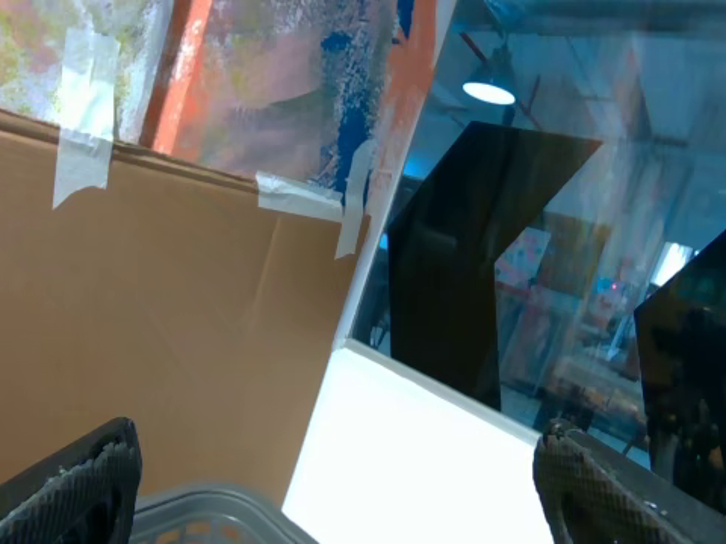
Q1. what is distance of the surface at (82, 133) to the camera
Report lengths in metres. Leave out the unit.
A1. 0.435

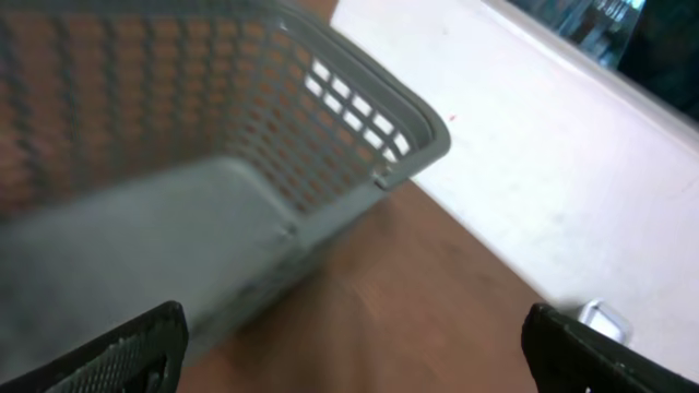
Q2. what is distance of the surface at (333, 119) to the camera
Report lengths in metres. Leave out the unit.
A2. 0.436

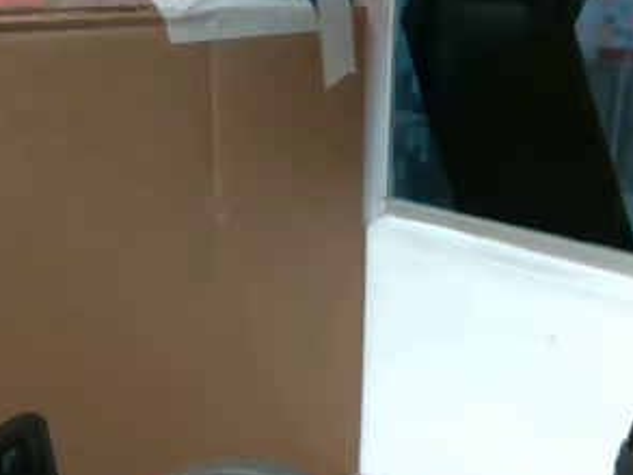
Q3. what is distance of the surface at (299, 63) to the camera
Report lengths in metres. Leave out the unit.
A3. 0.694

